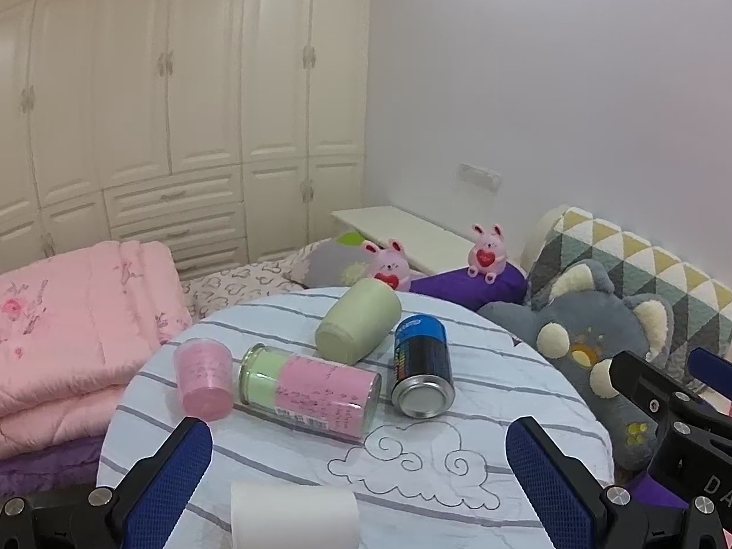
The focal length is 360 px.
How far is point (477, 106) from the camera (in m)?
1.28
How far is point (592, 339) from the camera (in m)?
0.74
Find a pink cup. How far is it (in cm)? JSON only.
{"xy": [201, 361], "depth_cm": 34.3}
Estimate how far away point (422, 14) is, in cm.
130.2
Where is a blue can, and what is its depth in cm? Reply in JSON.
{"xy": [423, 392], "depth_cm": 34.2}
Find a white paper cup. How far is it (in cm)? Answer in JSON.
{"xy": [285, 523], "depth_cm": 20.1}
